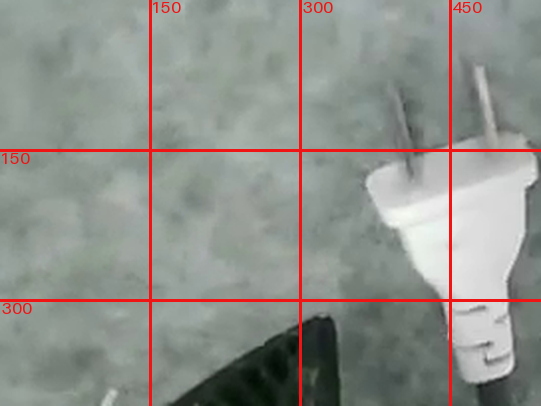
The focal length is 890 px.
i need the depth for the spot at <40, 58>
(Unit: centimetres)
Approx. 12.3 cm.
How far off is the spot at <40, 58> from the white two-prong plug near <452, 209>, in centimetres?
Approx. 6.1 cm.
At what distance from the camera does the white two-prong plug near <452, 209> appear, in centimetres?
Approx. 13.2 cm.
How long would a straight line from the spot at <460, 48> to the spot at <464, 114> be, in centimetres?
Approx. 1.0 cm.
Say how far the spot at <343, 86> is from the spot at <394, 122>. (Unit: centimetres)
Approx. 1.0 cm.
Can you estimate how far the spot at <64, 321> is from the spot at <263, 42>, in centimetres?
Approx. 5.0 cm.
